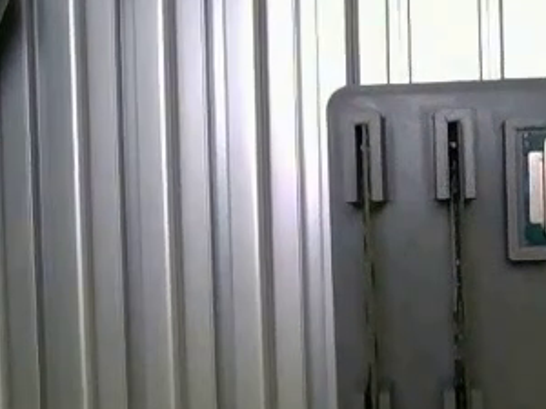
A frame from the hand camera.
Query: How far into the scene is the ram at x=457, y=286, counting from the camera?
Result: 28.3 cm
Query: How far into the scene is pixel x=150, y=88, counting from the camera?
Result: 33.0 cm
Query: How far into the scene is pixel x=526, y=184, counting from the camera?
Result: 27.7 cm
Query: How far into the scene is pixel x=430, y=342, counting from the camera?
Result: 29.1 cm
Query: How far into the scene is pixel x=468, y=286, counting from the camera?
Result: 28.9 cm
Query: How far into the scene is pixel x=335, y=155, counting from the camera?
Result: 30.4 cm
